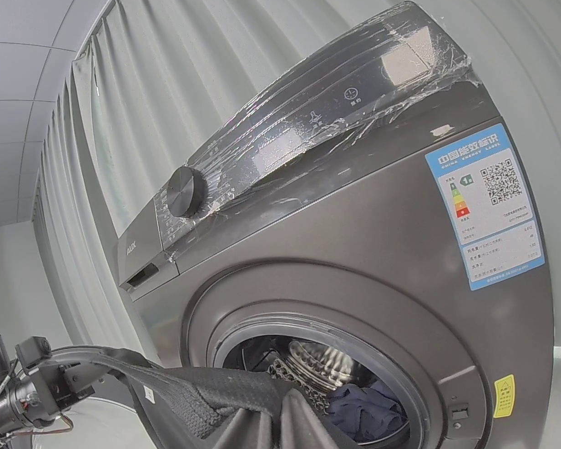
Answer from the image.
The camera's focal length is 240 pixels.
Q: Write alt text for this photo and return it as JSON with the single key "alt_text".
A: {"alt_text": "Tilted close view of a dark grey front-loading washing machine with dark cloth in its open drum, in front of pale curtains."}
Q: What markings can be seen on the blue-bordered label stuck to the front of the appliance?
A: It has a QR code, a coloured energy rating scale and printed Chinese text.
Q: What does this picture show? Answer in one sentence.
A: A robot's wrist or hand-held gripper camera looks at a dark grey front-loading washer with its drum open and some dark fabric inside, with pale curtains hanging behind it.
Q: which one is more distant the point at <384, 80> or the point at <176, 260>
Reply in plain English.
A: Between the point at <384, 80> and the point at <176, 260>, the greater distance from the camera belongs to the point at <176, 260>.
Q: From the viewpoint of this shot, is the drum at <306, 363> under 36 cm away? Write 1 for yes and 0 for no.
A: 0
